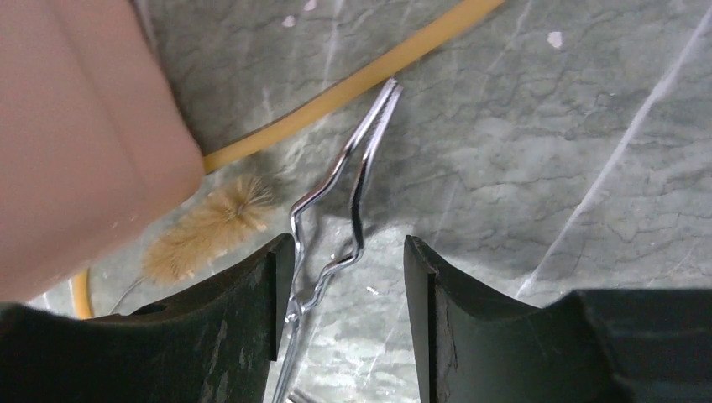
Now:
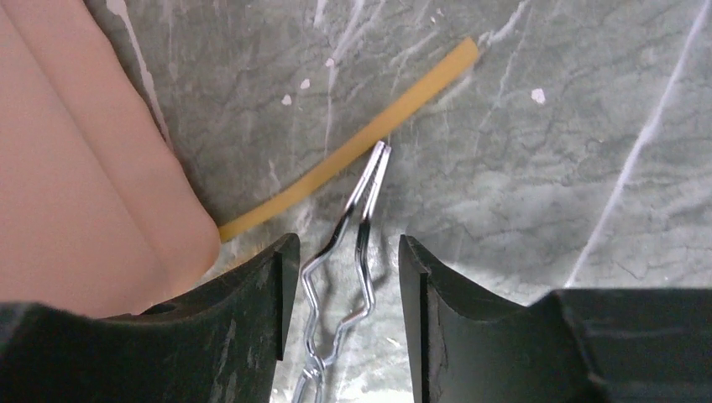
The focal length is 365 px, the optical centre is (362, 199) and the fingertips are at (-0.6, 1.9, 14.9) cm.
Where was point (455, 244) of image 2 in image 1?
[447, 193]
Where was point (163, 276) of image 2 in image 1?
[141, 203]
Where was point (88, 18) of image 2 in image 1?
out of view
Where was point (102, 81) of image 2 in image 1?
out of view
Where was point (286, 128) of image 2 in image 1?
[285, 54]
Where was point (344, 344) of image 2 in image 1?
[325, 290]
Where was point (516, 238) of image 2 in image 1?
[510, 191]
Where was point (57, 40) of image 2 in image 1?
out of view
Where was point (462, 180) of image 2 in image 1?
[463, 124]
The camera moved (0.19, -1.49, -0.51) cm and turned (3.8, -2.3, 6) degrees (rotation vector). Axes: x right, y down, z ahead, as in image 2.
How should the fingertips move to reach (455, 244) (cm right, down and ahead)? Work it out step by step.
Match in image 1: (447, 193)
Lens distortion: small
With the camera's turn undone = (447, 193) rotated by (-3.8, 2.3, -6) degrees = (463, 208)
Shift in y = 208 − 244 = -36 px
Pixels from centre = 208 − 199 = 9 px
Depth = (focal length × move down − pixels from centre × move ahead) / shift = (365 × (-1.49) − 9 × (-0.51)) / (-36) = (-543.85 − (-4.59)) / (-36) = -539.26 / (-36) = 15.0 cm
Right of the camera = (x − centre x) × depth / focal length = (455 − 362) × 15.0 / 365 = 3.8 cm
Down from the camera = (y − centre y) × depth / focal length = (244 − 199) × 15.0 / 365 = 1.8 cm
Offset = (right, down, depth) − fingertips = (3.8, 1.8, 15.0) − (-0.6, 1.9, 14.9) = (4.4, -0.1, 0.1) cm
Would closing now pinch that exact spot? maybe
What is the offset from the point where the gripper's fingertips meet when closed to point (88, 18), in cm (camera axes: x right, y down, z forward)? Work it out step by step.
Match in image 1: out of view, so can't triangulate
Depth by eye ≈ 15.4 cm
Right of the camera ≈ -11.7 cm
Down from the camera ≈ -7.8 cm
Offset = (right, down, depth) − fingertips = (-11.7, -7.8, 15.4) − (-0.6, 1.9, 14.9) = (-11.1, -9.7, 0.5) cm
Would closing now pinch that exact spot? no
